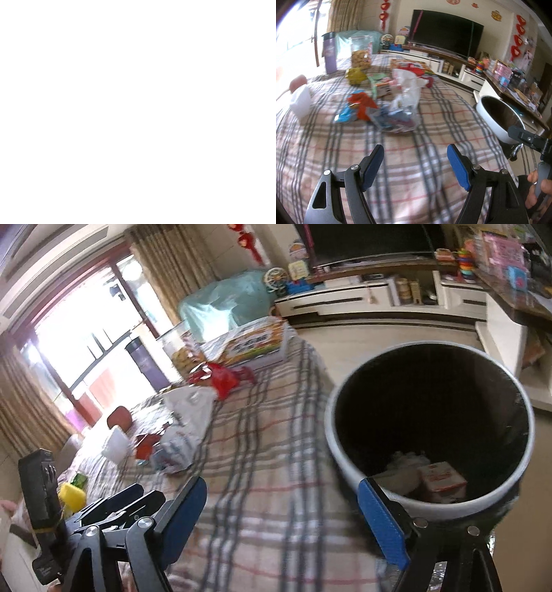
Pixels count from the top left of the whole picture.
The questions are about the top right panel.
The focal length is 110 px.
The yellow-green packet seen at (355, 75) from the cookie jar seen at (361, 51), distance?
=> 156 millimeters
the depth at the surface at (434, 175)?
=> 141 millimeters
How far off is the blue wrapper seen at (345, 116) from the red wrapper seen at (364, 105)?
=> 52 millimeters
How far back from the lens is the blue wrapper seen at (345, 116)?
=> 177 millimeters
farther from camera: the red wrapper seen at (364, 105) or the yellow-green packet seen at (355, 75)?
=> the yellow-green packet
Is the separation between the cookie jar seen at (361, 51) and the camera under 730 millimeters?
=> yes
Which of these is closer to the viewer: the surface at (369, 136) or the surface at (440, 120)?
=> the surface at (369, 136)
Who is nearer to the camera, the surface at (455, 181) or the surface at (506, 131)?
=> the surface at (455, 181)
